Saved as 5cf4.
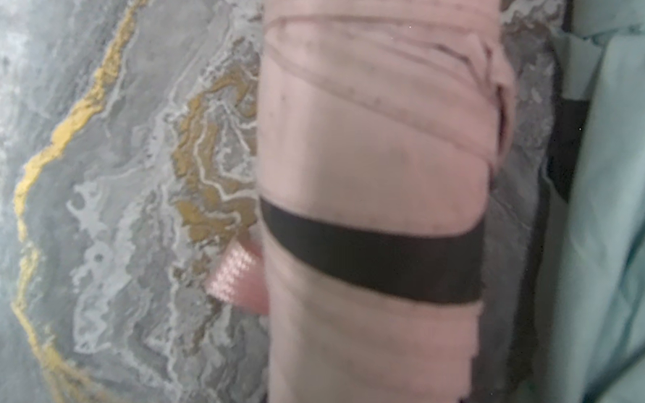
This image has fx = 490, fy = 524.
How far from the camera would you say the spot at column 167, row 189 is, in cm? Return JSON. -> {"value_cm": 10.6}
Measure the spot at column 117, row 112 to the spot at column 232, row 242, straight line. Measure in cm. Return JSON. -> {"value_cm": 3.5}
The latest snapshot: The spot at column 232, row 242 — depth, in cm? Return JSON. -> {"value_cm": 11.0}
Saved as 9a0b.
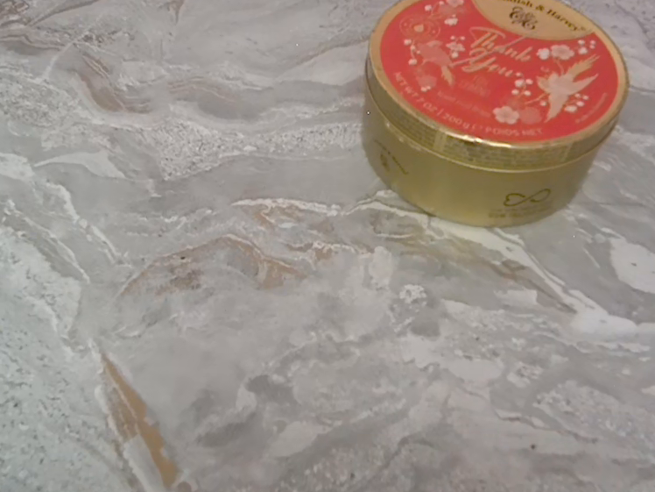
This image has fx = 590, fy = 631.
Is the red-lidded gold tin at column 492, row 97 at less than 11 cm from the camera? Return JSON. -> {"value": false}
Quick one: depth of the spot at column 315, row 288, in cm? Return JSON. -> {"value_cm": 21.2}
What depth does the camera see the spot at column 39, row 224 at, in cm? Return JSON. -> {"value_cm": 22.3}
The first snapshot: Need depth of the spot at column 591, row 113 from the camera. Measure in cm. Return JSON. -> {"value_cm": 9.3}
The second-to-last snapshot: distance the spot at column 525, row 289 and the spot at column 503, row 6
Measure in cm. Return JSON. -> {"value_cm": 6.9}
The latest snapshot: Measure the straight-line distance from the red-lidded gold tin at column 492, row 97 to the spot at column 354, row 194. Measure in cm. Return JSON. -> {"value_cm": 6.2}
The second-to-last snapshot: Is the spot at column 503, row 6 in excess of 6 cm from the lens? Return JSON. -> {"value": true}
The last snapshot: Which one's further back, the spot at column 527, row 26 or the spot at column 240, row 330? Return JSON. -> {"value": "spot at column 527, row 26"}
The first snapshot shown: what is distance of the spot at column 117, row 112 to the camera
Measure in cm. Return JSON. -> {"value_cm": 10.1}
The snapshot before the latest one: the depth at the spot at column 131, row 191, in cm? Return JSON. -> {"value_cm": 10.5}
